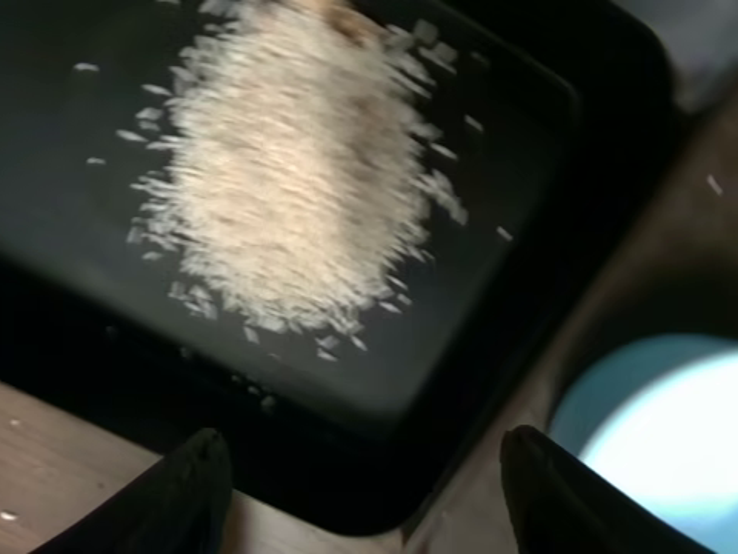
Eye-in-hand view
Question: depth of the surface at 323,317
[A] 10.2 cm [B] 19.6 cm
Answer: [B]

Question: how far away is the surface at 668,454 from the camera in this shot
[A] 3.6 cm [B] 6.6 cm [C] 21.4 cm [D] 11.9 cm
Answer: [C]

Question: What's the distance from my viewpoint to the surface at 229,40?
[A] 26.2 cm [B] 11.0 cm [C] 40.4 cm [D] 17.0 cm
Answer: [D]

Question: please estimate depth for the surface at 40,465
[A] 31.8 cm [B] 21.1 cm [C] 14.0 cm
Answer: [B]

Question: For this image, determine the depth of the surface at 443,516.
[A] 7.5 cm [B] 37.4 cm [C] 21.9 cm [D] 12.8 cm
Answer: [C]

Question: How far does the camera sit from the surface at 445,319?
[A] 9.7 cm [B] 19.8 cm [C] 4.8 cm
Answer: [B]

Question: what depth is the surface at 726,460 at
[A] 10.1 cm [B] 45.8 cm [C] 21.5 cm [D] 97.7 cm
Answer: [C]

